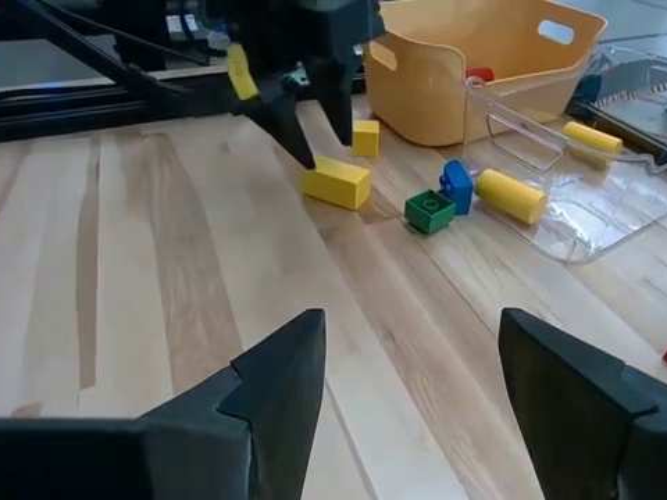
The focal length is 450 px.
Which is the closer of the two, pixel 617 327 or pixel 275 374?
pixel 275 374

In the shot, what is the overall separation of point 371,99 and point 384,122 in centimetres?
4.1

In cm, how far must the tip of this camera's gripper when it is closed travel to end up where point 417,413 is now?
18.4

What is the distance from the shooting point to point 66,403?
0.926ft

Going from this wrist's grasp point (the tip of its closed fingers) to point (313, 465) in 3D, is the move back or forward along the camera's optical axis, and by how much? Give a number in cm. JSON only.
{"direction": "forward", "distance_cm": 14.1}

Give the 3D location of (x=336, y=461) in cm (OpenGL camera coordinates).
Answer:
(0.2, -11.7, -25.0)

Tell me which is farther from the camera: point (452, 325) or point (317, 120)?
point (317, 120)

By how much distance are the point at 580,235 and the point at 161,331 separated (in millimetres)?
359

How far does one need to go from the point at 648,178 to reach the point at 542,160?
0.11 m

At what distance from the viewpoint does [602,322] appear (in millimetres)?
318

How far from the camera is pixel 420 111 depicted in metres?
0.48

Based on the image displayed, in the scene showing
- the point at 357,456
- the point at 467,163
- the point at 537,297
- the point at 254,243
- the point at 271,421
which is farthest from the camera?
the point at 467,163

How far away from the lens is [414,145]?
528mm

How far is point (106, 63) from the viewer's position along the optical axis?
1.729 feet

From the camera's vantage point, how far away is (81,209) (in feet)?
1.44

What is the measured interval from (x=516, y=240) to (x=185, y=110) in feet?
1.42

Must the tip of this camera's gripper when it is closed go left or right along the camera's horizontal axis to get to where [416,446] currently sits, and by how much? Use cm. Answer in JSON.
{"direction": "right", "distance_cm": 2.9}

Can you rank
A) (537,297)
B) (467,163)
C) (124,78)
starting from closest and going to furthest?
(537,297), (467,163), (124,78)

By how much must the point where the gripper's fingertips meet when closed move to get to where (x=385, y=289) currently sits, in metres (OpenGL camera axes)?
(0.022, -0.012, -0.242)

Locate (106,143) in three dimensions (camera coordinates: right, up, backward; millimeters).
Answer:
(-261, 123, -539)

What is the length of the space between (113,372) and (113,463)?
29.4 centimetres

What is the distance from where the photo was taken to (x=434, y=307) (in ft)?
1.10

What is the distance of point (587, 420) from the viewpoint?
66 millimetres

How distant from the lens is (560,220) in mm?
412

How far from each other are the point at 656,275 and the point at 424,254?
19.4cm

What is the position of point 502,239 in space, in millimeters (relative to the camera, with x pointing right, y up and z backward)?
(151, 9, -393)
